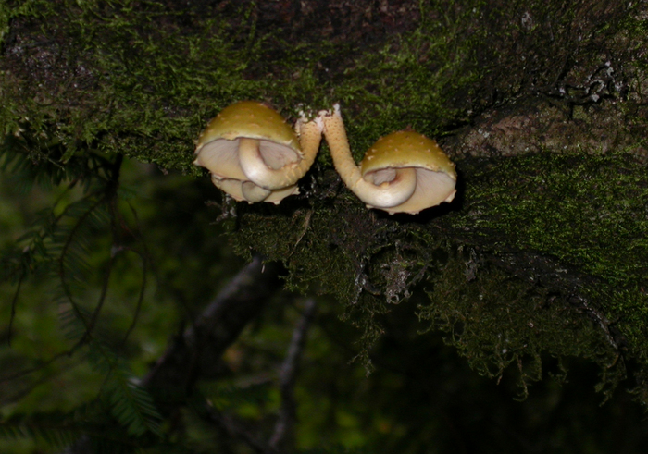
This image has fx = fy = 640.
In this picture, how far from the camera is the mushroom located at <392, 169>? [mm] Roughly is fine.
approx. 349 millimeters
How far is the yellow mushroom cap located at <246, 128> from me, looking through this camera? [mm] Roughly is fine.
approx. 296 millimeters
What's the distance to the pair of mushrooms from the camera position? [mm] Roughly is fine.
approx. 350 millimeters
